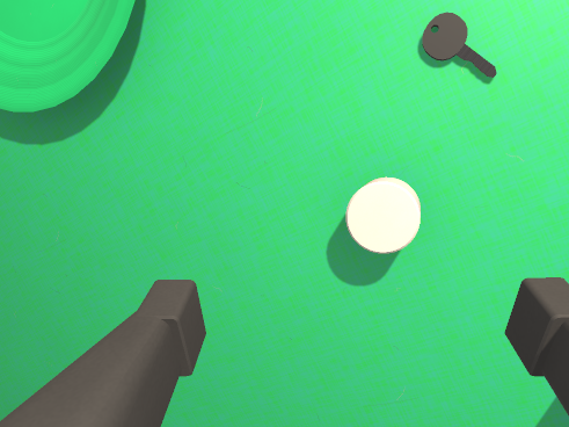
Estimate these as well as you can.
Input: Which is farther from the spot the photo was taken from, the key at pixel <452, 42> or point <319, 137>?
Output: Point <319, 137>
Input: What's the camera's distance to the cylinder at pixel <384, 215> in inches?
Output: Around 8.1 inches
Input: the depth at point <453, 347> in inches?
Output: Around 9.1 inches
